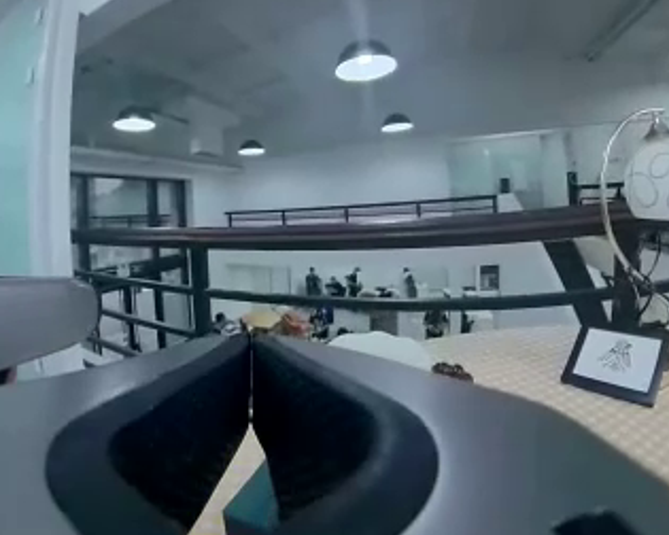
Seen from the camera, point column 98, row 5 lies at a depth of 36 in.
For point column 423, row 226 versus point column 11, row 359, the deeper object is point column 423, row 226.
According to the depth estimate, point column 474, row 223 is 33 in from the camera.
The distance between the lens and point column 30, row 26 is 31 in.
